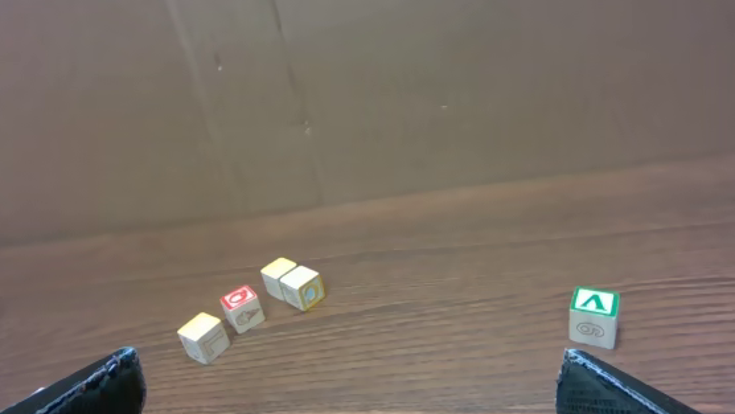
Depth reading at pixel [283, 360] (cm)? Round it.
37 centimetres
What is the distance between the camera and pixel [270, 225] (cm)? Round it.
63 centimetres
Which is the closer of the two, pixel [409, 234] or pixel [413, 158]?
pixel [409, 234]
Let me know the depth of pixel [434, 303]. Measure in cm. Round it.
40 centimetres
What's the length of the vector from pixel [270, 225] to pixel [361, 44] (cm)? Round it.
28 centimetres
